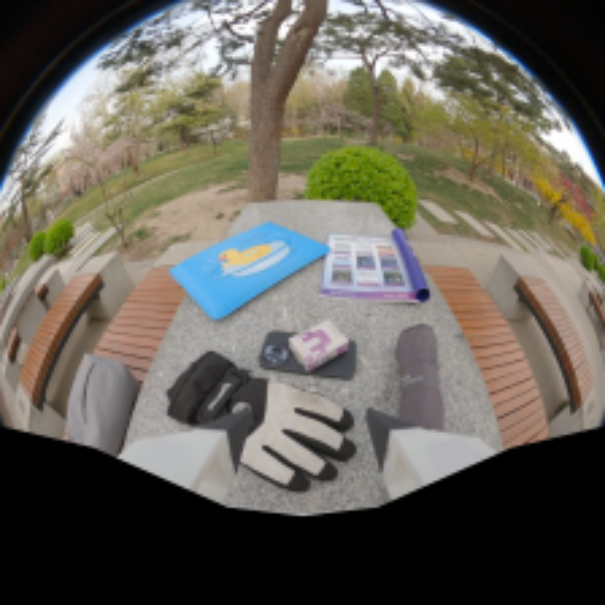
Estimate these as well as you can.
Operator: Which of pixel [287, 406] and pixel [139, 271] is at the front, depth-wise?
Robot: Pixel [287, 406]
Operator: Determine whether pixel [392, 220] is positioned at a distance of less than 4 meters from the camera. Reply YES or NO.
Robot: YES
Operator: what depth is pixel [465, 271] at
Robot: About 1.16 meters
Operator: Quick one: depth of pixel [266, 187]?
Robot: About 2.52 meters
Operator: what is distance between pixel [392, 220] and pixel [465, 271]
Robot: About 0.79 meters
